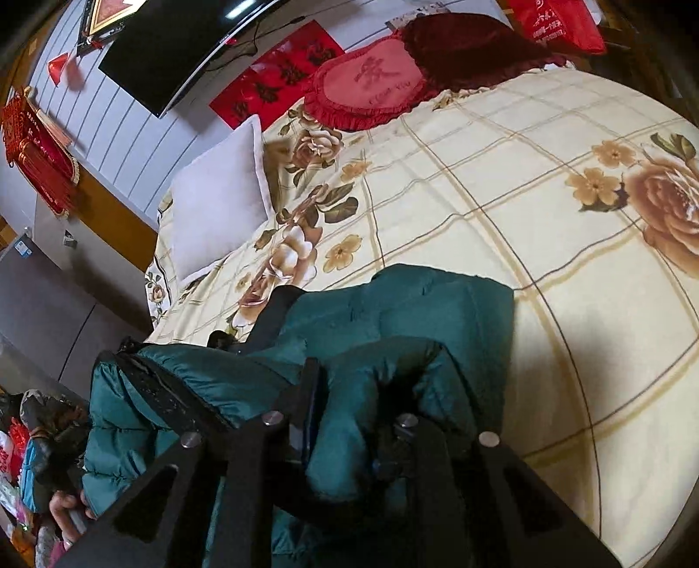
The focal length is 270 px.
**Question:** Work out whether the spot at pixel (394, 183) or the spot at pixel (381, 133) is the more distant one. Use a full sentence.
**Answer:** Out of the spot at pixel (394, 183) and the spot at pixel (381, 133), the one further from the camera is the spot at pixel (381, 133).

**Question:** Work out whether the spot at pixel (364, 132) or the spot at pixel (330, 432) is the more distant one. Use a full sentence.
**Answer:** Out of the spot at pixel (364, 132) and the spot at pixel (330, 432), the one further from the camera is the spot at pixel (364, 132).

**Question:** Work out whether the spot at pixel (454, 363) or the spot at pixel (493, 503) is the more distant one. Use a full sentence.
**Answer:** Out of the spot at pixel (454, 363) and the spot at pixel (493, 503), the one further from the camera is the spot at pixel (454, 363).

